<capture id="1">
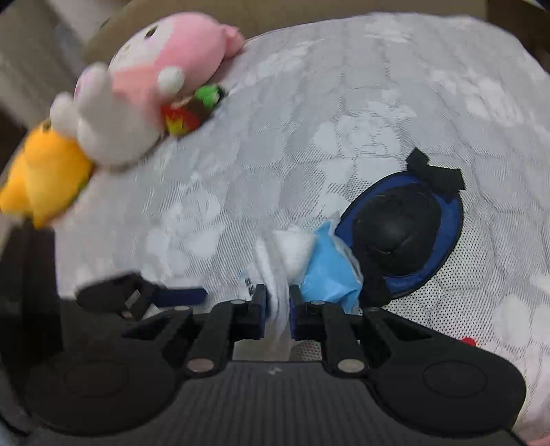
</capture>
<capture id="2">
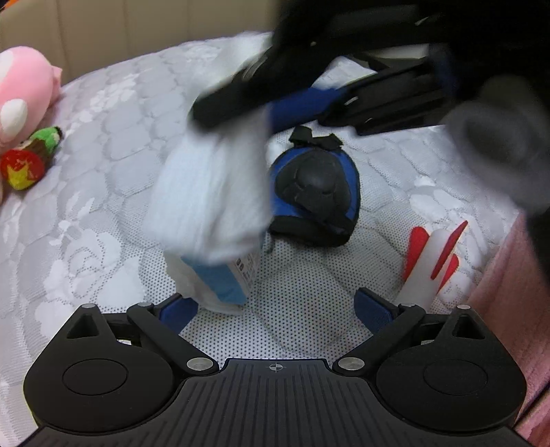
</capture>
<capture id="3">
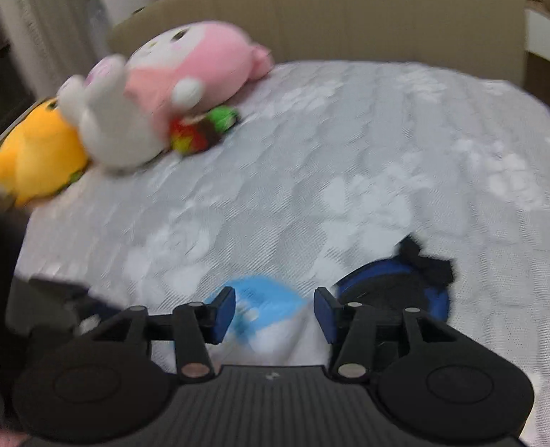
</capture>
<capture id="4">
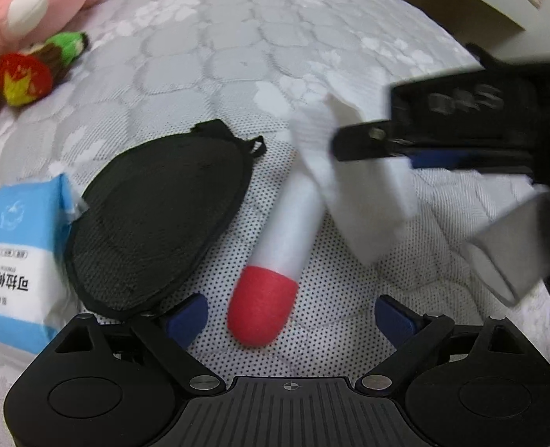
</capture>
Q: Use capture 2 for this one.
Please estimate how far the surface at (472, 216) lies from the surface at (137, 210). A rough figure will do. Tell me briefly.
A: Close to 39cm.
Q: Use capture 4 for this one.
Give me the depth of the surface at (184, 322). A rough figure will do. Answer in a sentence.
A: It's about 11cm away.
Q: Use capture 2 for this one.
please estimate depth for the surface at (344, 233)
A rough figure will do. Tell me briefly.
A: 21cm, roughly.
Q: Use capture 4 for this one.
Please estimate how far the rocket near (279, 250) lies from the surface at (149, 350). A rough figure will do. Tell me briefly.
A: ~8cm
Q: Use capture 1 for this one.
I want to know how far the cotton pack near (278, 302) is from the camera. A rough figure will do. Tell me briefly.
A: Roughly 13cm from the viewpoint.
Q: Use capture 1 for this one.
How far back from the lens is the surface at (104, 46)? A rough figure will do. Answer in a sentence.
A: The depth is 60cm.
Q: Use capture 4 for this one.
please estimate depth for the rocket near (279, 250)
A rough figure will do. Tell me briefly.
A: Estimated at 14cm.
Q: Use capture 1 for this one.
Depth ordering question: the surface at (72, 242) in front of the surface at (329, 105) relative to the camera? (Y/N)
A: N
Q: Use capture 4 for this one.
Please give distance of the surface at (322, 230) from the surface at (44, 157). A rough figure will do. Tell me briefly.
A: About 23cm, straight-line.
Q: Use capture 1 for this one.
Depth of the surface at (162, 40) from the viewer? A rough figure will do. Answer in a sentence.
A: Its depth is about 34cm.
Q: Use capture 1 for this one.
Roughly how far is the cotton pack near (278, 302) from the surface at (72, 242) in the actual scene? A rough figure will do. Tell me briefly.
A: About 52cm.
